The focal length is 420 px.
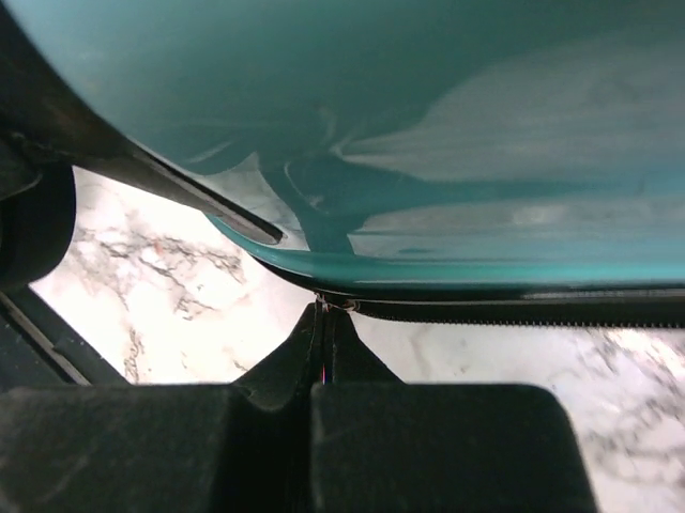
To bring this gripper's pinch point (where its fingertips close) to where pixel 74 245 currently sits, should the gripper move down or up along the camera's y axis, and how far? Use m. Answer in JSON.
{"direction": "up", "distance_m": 0.030}

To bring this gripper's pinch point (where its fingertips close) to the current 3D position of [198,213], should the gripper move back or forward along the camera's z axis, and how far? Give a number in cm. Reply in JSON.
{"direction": "forward", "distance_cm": 14.9}

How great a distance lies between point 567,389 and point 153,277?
10.72 inches

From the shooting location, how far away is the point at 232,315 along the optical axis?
277mm

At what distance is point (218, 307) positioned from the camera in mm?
281

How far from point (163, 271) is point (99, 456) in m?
0.291

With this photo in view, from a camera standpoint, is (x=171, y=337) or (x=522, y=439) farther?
(x=171, y=337)

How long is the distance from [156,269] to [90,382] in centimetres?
9.8

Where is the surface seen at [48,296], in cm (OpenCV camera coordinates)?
(-23.7, 3.0, 33.2)

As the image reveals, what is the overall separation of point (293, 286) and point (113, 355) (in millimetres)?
150

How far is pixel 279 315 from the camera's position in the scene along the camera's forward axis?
26.6 cm

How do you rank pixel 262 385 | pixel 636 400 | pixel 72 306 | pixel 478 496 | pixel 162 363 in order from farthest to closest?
pixel 72 306
pixel 162 363
pixel 636 400
pixel 262 385
pixel 478 496

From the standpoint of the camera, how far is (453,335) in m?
0.232

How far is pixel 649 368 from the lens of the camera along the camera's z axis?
0.201 meters

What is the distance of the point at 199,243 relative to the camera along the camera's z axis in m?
0.294

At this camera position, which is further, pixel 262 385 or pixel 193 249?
pixel 193 249

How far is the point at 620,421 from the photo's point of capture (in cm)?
20.2

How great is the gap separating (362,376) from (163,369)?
0.247 metres

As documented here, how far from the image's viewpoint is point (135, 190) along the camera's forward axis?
0.319 meters

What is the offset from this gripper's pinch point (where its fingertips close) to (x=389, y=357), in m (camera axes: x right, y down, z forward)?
(0.031, 0.037, 0.092)

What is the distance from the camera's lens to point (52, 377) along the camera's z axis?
317mm

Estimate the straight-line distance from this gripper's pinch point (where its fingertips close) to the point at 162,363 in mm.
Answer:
192

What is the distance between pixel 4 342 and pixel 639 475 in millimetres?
441

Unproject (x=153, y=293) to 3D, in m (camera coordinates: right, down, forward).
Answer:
(-0.138, 0.025, 0.300)

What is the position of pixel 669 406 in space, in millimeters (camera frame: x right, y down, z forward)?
(153, 70, 197)

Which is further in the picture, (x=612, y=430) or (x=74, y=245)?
(x=74, y=245)

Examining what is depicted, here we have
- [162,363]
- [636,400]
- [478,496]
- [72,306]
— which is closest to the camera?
[478,496]
